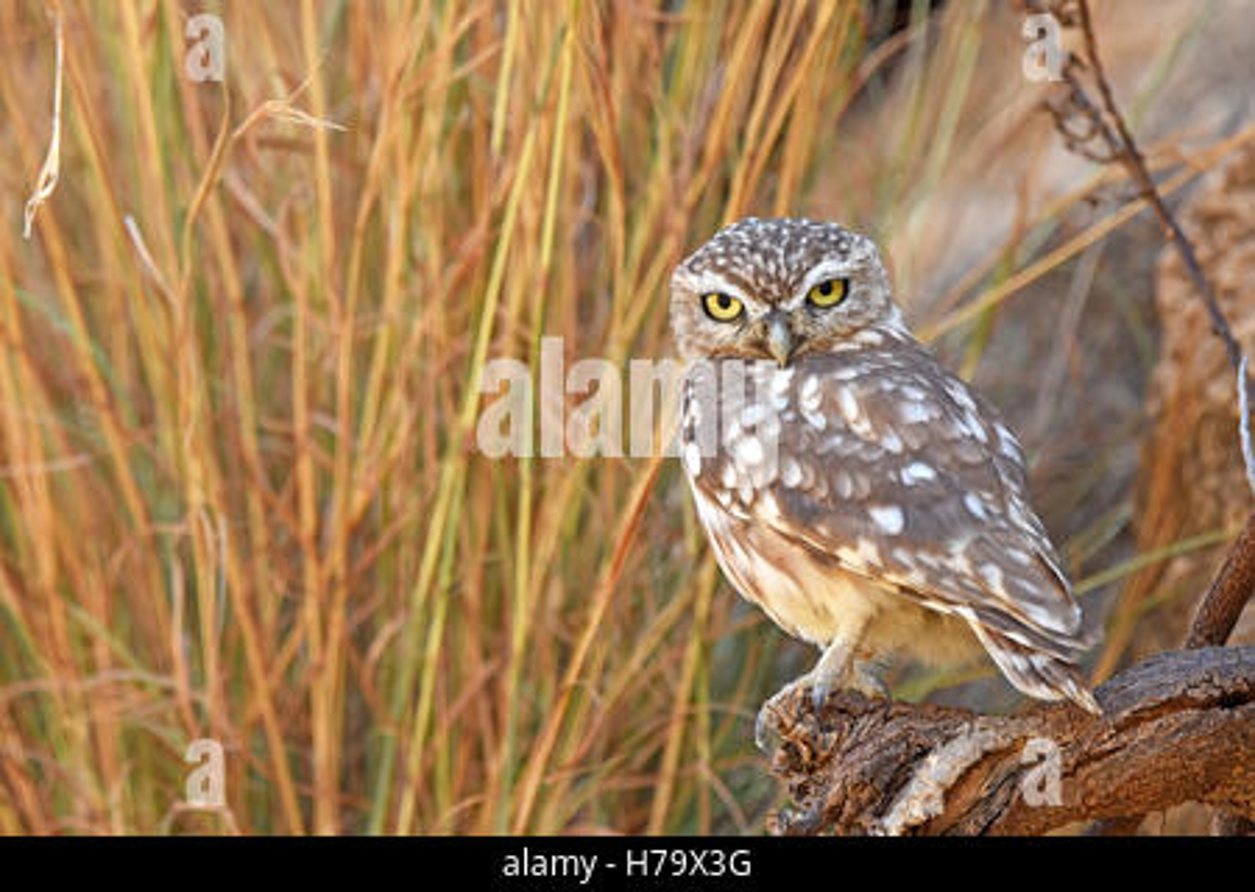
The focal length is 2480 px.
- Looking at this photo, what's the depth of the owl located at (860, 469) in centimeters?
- 83.5cm
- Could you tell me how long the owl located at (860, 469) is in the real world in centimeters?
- 20.5cm
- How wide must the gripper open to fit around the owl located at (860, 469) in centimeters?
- 10.4cm
